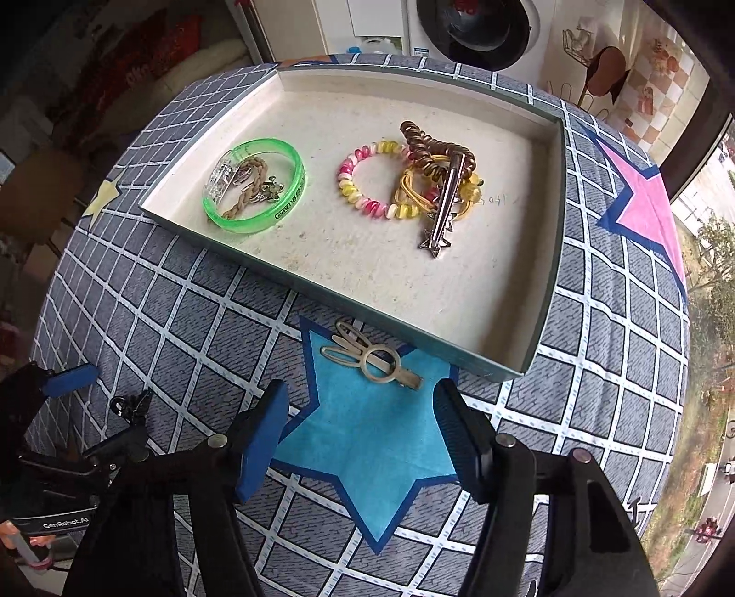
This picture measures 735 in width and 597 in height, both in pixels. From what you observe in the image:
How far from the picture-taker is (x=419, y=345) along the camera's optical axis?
131 millimetres

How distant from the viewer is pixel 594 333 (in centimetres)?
12.4

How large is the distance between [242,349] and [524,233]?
183 millimetres

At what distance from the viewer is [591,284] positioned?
0.133 meters

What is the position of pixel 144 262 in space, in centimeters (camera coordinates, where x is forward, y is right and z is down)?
(19.2, -18.8, -4.4)

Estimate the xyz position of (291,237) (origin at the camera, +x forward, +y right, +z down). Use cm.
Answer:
(16.9, -4.3, -4.8)

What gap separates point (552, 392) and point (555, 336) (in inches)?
1.22

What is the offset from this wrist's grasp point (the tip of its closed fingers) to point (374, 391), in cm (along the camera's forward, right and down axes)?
(0.9, 0.6, 0.2)

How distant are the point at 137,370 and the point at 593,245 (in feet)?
1.117

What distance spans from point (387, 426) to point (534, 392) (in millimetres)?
80

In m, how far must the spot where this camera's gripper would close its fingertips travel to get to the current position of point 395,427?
0.026

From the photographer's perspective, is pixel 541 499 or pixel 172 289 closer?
pixel 541 499

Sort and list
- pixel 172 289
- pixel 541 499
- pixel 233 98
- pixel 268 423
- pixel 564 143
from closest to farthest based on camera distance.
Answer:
pixel 268 423 < pixel 541 499 < pixel 564 143 < pixel 172 289 < pixel 233 98

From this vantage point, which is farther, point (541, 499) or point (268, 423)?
point (541, 499)

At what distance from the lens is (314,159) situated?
0.615ft

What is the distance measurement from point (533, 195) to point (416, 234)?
9.4cm

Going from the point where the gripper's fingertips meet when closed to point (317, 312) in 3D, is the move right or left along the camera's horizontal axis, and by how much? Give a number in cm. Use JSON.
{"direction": "left", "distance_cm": 2.4}

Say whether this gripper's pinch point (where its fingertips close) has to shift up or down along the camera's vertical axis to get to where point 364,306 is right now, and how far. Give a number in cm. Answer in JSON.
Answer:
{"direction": "up", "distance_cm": 3.9}

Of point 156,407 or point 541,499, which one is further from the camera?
point 156,407

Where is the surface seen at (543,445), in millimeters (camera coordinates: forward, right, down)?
(114, 97, 70)

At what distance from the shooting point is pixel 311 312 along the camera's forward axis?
6.14 inches

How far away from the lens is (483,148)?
0.173m

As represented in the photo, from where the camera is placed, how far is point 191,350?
0.159 m

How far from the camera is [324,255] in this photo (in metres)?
0.161

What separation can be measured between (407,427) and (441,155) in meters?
0.157

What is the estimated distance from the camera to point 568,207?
0.497ft

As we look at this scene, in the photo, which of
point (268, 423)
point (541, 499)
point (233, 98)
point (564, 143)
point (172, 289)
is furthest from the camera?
point (233, 98)
